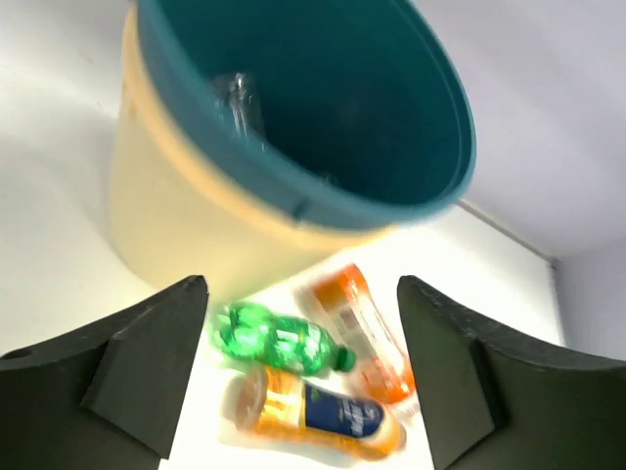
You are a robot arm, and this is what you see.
Prompt: Which direction, left or right, would you tug the bin at pixel (211, 203) to get it farther from the middle of the image?
Response: left

Prompt: Which way should the bin at pixel (211, 203) slide to reach the farther side edge of the photo, left or right?
Response: right

